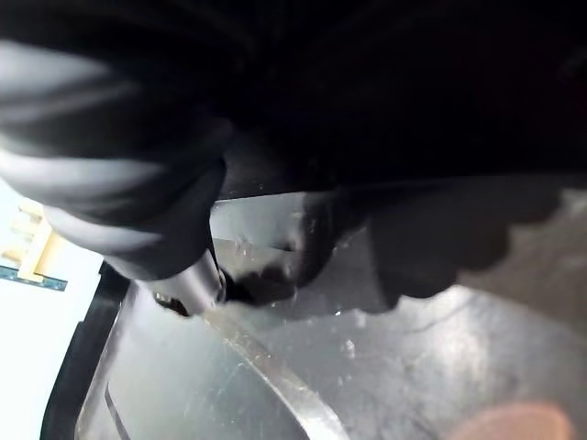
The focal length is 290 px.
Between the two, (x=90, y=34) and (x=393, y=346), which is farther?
(x=393, y=346)

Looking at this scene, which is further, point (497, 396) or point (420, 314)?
point (420, 314)

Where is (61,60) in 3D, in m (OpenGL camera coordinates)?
(-0.031, 0.025, -0.041)

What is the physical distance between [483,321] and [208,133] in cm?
8.1

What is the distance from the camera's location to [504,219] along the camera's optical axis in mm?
76

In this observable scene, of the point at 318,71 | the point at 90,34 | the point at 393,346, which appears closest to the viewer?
the point at 90,34

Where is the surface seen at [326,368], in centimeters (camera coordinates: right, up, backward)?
(1.6, -4.6, -9.8)

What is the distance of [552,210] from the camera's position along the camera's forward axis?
6.8 centimetres

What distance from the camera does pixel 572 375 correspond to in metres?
0.056

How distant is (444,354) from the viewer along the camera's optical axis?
7.7 cm

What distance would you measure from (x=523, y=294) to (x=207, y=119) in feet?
0.272

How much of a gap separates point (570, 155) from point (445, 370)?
0.193ft

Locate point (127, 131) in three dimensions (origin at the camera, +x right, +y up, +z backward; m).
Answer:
(-0.027, 0.018, -0.051)

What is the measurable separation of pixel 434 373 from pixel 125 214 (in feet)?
0.279

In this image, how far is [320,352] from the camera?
0.332 feet

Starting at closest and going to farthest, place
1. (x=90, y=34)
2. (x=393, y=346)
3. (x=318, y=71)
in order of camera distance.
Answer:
(x=90, y=34) → (x=318, y=71) → (x=393, y=346)

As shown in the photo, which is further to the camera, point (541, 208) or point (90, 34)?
point (541, 208)

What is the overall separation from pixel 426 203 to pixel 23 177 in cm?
10.4

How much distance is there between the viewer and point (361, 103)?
0.229 feet

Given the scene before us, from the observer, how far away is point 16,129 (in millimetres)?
47

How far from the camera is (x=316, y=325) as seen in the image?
0.104m

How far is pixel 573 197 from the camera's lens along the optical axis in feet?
0.213
